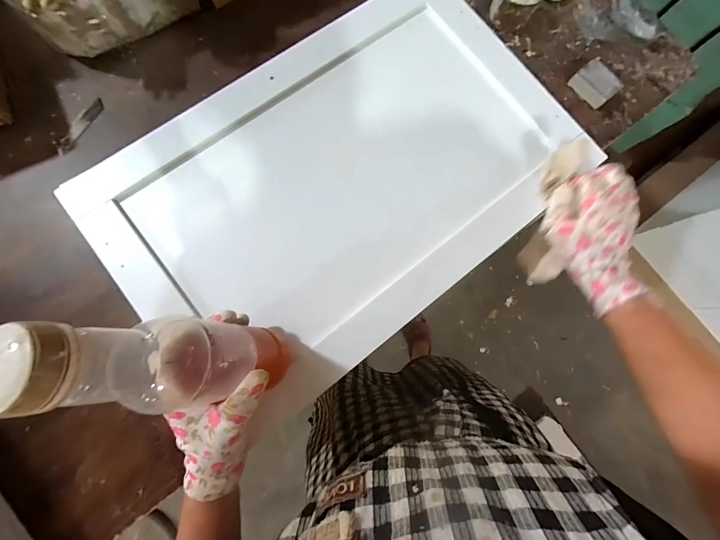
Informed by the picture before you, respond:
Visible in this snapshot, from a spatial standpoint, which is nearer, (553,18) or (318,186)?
(318,186)

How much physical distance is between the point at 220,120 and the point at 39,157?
0.35 m

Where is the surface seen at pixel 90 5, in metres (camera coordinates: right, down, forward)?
(-0.355, -0.348, 0.401)

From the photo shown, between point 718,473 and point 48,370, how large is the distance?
436 millimetres

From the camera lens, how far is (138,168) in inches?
13.88

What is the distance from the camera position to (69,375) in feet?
0.44

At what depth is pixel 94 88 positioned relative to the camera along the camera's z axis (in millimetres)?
458

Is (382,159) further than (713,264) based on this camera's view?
No

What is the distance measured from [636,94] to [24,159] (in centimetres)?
99.1

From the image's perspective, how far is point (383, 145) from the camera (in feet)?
1.26

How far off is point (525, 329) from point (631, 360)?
103.1cm

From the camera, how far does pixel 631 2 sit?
0.54 m

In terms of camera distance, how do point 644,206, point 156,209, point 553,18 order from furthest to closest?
1. point 644,206
2. point 553,18
3. point 156,209

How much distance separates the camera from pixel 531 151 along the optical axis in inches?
14.85

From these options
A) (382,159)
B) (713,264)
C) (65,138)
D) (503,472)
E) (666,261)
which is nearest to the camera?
(503,472)

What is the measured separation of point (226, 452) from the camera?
245 millimetres

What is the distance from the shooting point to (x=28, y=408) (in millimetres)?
125

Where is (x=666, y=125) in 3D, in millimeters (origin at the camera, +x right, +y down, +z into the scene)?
(1047, -493, 1041)

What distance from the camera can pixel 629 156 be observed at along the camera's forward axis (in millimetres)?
1191

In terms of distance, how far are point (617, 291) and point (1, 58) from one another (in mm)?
846

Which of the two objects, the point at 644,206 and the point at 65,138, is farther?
the point at 644,206

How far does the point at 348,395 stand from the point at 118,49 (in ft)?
2.15

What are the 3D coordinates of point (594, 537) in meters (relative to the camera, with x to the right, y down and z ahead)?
(0.126, 0.143, 0.163)
